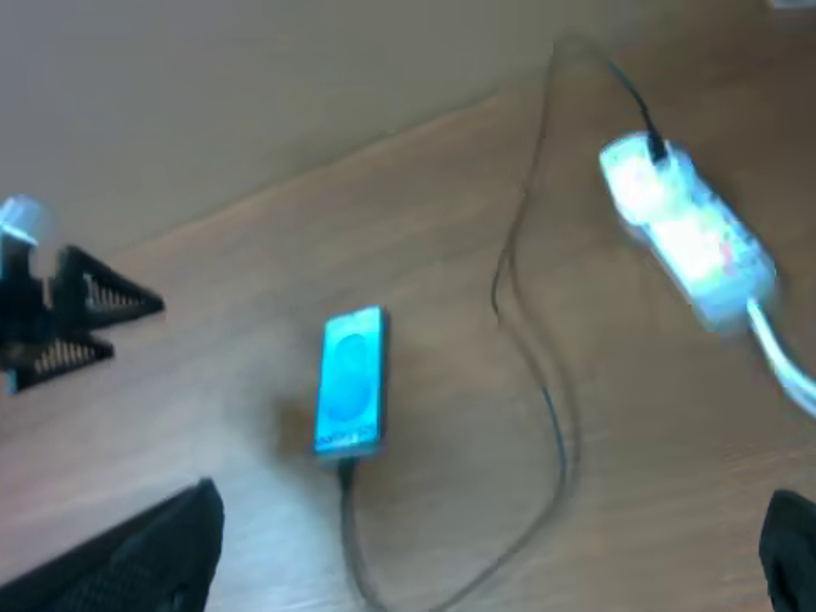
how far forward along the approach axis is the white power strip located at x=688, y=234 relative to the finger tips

39.1 cm.

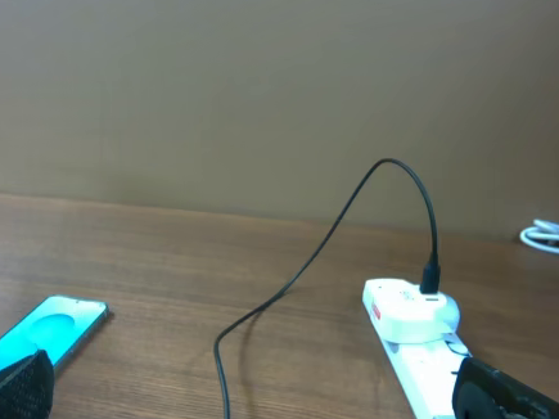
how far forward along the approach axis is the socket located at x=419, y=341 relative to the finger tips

20.6 cm.

